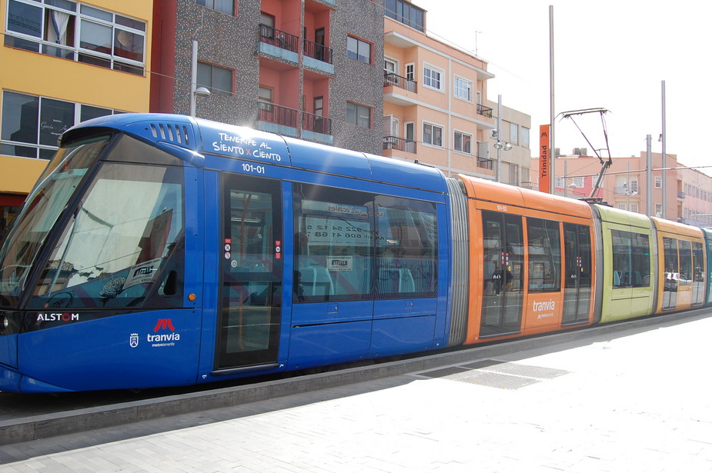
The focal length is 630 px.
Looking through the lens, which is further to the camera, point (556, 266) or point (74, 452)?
point (556, 266)

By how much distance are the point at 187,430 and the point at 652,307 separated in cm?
1672

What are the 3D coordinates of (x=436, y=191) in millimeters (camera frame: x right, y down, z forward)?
(1342, -754, 10437)

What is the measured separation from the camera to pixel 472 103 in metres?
38.2

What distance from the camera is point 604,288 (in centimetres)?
1565

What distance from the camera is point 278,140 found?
8138mm

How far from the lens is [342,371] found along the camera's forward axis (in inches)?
326

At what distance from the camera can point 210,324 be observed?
704 centimetres

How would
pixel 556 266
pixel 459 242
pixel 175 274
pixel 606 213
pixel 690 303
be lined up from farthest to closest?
pixel 690 303 → pixel 606 213 → pixel 556 266 → pixel 459 242 → pixel 175 274

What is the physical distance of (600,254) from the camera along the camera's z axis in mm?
15467

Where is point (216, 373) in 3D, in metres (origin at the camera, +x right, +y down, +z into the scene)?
(-1.57, 1.55, 7.16)

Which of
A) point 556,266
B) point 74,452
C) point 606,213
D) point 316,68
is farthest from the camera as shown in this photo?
point 316,68

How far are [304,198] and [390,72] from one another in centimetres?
2607

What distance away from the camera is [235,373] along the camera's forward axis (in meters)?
7.32

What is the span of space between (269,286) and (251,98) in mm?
17940

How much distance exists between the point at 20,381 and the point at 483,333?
306 inches

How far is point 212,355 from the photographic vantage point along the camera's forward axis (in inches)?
279

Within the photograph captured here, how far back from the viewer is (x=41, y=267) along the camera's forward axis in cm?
630

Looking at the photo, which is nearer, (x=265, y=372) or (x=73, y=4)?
(x=265, y=372)

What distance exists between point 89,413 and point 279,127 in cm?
2031

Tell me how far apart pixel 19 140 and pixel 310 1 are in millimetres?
14206

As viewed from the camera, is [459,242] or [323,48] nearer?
[459,242]

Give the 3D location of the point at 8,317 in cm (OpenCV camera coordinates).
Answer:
(-339, 79, 621)
